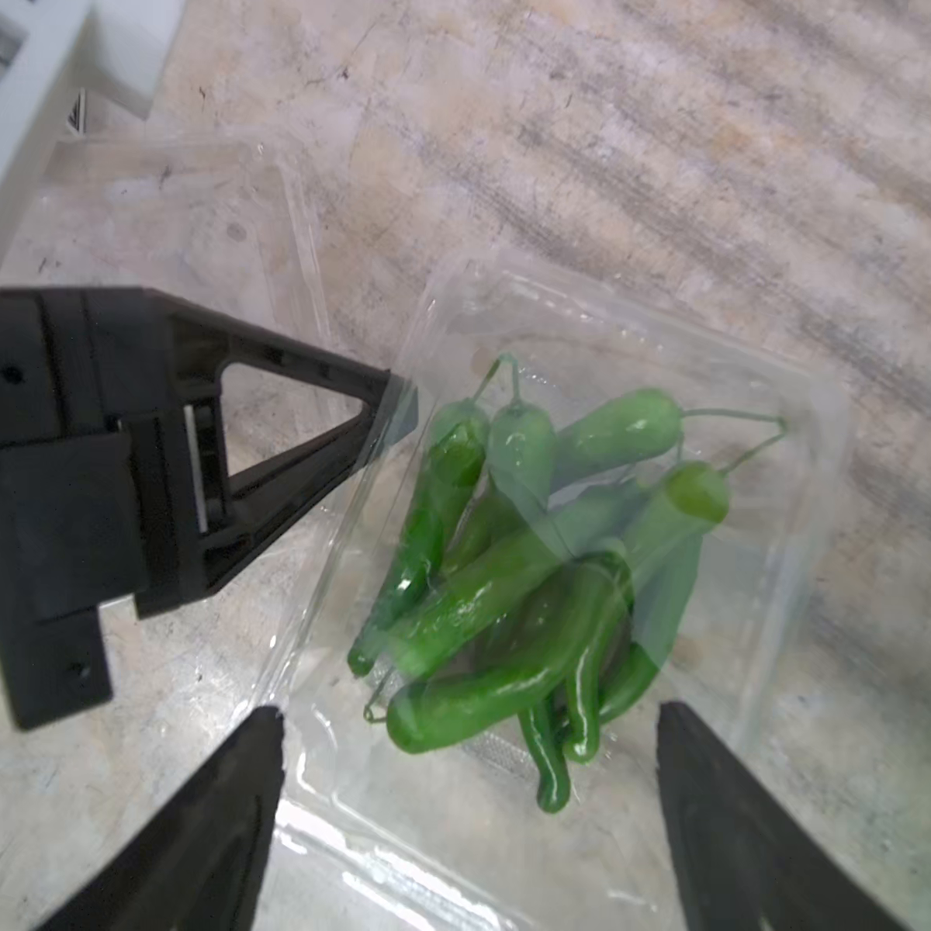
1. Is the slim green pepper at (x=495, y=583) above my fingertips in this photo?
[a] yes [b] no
[a]
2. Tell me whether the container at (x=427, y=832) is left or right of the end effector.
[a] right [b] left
[b]
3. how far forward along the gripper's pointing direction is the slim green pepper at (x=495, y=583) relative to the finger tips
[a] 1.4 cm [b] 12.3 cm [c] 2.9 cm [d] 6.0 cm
[d]
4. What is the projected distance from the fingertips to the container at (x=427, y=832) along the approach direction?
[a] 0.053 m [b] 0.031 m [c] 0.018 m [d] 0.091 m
[a]
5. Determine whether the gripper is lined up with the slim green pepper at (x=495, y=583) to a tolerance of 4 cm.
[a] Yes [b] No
[a]
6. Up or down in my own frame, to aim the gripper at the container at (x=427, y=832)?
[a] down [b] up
[a]
